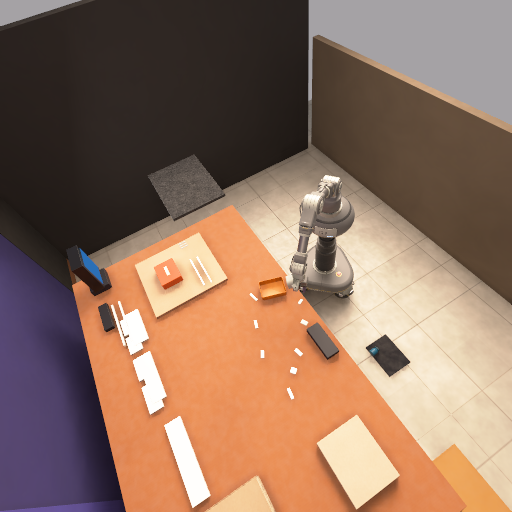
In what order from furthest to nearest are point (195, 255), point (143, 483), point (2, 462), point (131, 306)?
point (195, 255), point (131, 306), point (143, 483), point (2, 462)

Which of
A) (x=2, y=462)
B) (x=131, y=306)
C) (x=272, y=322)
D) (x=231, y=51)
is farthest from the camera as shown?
(x=231, y=51)

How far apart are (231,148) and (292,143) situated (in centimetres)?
82.3

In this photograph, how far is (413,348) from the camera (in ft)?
7.990

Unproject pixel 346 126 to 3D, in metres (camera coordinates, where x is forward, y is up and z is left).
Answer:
(3.262, 1.329, -0.929)

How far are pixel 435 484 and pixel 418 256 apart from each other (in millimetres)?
1926

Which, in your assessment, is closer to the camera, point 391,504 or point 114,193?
point 391,504

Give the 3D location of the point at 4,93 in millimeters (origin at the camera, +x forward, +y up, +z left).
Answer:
(2173, 1111, 1719)

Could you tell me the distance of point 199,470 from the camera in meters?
1.529

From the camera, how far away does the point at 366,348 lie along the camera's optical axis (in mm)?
2467

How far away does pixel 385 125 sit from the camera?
2791mm

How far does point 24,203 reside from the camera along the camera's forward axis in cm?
272.9

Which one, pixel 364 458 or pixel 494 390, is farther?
pixel 494 390

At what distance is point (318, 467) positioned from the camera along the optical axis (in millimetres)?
1490

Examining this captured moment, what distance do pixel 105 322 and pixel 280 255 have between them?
5.439 feet

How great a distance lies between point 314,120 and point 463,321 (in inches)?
102.59

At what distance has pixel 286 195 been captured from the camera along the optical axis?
3.562 meters

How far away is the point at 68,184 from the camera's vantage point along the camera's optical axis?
9.207ft

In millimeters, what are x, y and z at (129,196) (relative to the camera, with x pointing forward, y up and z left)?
(3190, 597, 1269)

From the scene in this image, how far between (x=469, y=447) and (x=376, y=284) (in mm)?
1270

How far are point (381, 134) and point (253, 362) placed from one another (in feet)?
7.625

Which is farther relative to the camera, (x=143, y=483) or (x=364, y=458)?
(x=143, y=483)

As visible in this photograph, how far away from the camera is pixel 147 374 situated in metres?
1.831
